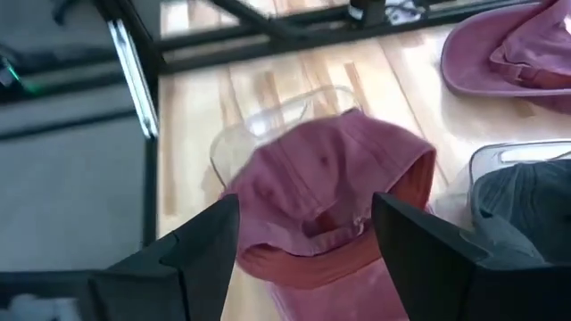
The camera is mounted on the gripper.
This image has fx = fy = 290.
**Question:** In the photo, does the hat at pixel (348, 156) appear to the left of the hand?
A) No B) Yes
**Answer:** A

